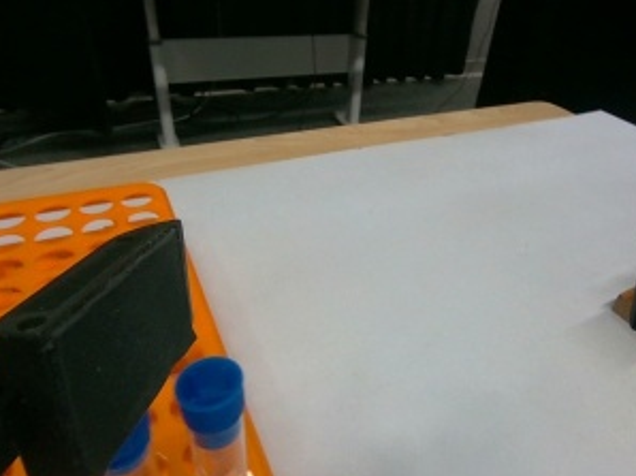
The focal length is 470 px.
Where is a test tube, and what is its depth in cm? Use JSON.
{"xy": [208, 385], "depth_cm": 11.5}
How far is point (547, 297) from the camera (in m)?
0.324
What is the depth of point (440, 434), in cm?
23.1
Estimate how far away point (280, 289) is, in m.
0.304
